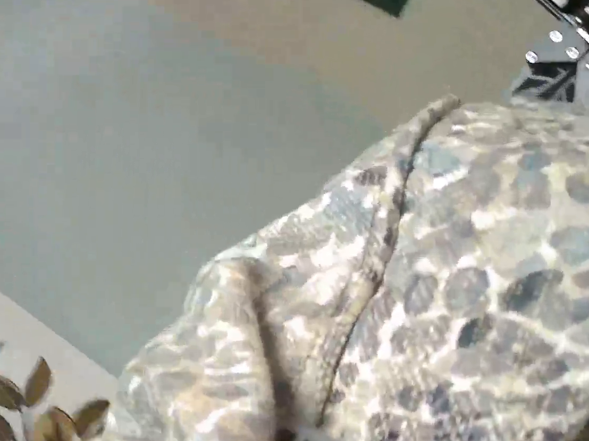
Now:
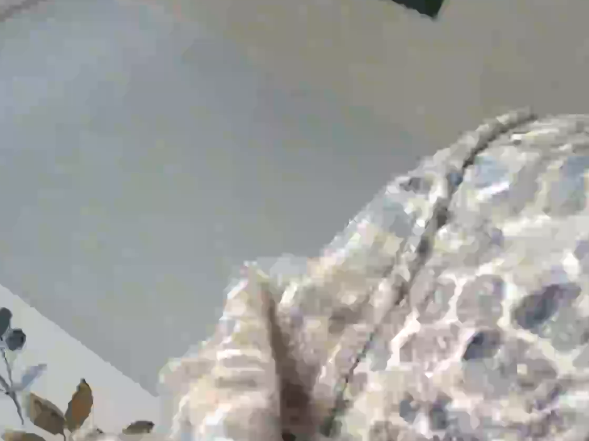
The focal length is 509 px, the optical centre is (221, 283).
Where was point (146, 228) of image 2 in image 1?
[109, 211]
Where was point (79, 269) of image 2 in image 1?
[40, 249]
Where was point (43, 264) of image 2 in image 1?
[4, 243]
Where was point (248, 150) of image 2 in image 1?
[212, 137]
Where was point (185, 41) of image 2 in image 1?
[153, 26]
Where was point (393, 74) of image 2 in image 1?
[357, 69]
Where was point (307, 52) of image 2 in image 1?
[274, 43]
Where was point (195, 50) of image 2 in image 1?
[163, 36]
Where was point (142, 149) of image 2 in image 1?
[106, 132]
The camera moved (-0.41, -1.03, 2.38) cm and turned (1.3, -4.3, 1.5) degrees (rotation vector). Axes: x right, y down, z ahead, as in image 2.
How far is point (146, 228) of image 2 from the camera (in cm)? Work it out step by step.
Same point in image 1: (109, 211)
Lens distortion: small
Corrected for the turn = (109, 211) rotated by (-1.3, 4.3, -1.5) degrees = (147, 226)
Disparity in y = 226 − 228 = -2 px, too small to triangulate
Depth ≈ 118.1 cm
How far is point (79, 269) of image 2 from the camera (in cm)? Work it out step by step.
Same point in image 1: (40, 249)
Lens distortion: small
Corrected for the turn = (40, 249) rotated by (-1.3, 4.3, -1.5) degrees = (82, 265)
Disparity in y = 265 − 269 = -4 px, too small to triangulate
Depth ≈ 108.4 cm
